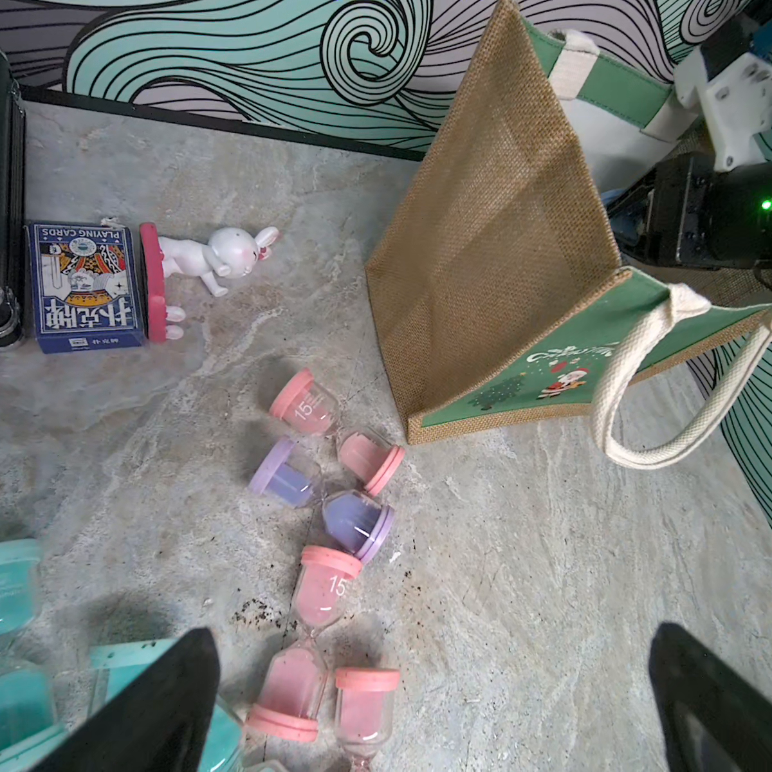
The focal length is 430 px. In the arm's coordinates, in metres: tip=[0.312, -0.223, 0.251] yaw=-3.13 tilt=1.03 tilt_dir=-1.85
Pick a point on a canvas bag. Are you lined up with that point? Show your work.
Canvas bag: pixel (491, 267)
Where the gripper would land if lowered vertically: (277, 641)
Offset right in the picture ≈ 0.079 m
Offset up in the picture ≈ 0.199 m
Picture right, in the arm's axes = (cos(yaw), sin(yaw)) = (cos(-3.13), sin(-3.13)) = (-1.000, -0.012)
Picture up, in the arm's axes = (-sin(yaw), cos(yaw)) = (0.012, -1.000)
Move = offset right · picture right + offset up · picture up = 0.079 · (-1.000, -0.012) + 0.199 · (0.012, -1.000) = (-0.077, -0.200) m
Goal = tip + move = (0.312, -0.223) + (-0.077, -0.200) = (0.235, -0.423) m
Length of the move = √((-0.077)² + (-0.200)²) = 0.214 m
Lined up (within 0.02 m)? 0.214 ≥ 0.02, so no
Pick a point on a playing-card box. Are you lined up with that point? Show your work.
Playing-card box: pixel (85, 287)
Where the gripper would land if lowered vertically: (277, 641)
Offset right in the picture ≈ -0.166 m
Offset up in the picture ≈ 0.206 m
Picture right, in the arm's axes = (cos(yaw), sin(yaw)) = (cos(-3.13), sin(-3.13)) = (-1.000, -0.012)
Picture up, in the arm's axes = (-sin(yaw), cos(yaw)) = (0.012, -1.000)
Move = offset right · picture right + offset up · picture up = -0.166 · (-1.000, -0.012) + 0.206 · (0.012, -1.000) = (0.168, -0.204) m
Goal = tip + move = (0.312, -0.223) + (0.168, -0.204) = (0.480, -0.427) m
Length of the move = √(0.168² + (-0.204)²) = 0.264 m
Lined up (within 0.02 m)? 0.264 ≥ 0.02, so no
